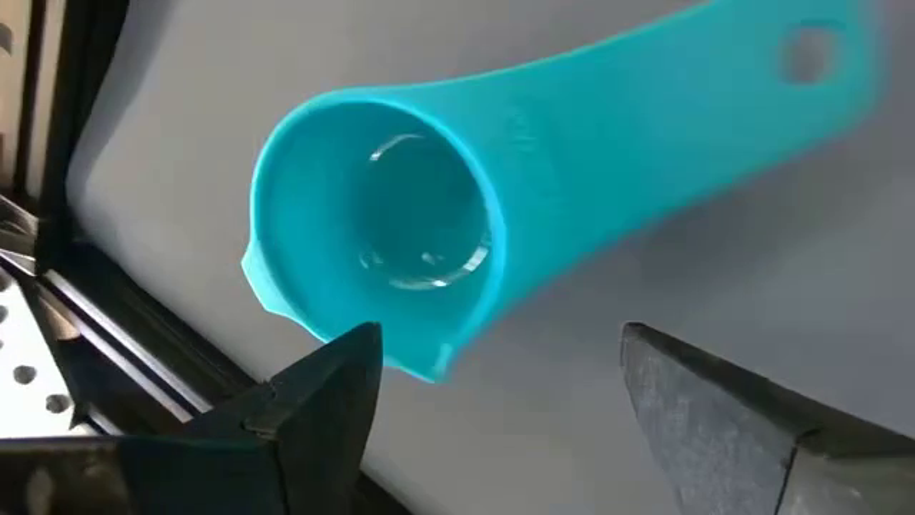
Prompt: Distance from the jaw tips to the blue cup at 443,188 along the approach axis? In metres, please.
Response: Looks like 0.023 metres.

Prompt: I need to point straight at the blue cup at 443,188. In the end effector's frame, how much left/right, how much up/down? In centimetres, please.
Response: You'd move 1.5 centimetres left and 3.2 centimetres up.

